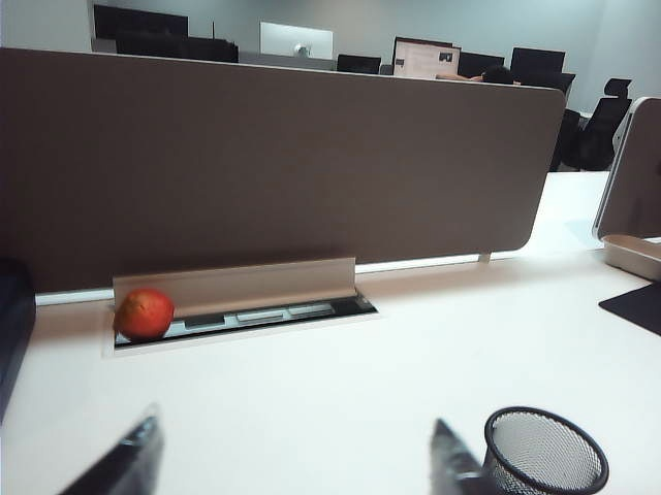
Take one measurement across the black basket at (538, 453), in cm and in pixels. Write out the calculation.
Real size ≈ 9.2 cm
Opposite edges: (486, 451), (601, 451)
Size in the image = 601 − 486 = 115 px
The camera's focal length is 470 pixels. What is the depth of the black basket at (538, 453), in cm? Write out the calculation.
Depth = focal length × real size / size in the image = 470 × 9.2 / 115 = 37.6 cm
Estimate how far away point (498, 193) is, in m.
0.895
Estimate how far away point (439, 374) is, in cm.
59.6
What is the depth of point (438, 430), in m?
0.504
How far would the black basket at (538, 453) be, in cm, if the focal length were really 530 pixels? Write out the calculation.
Depth = focal length × real size / size in the image = 530 × 9.2 / 115 = 42.4 cm
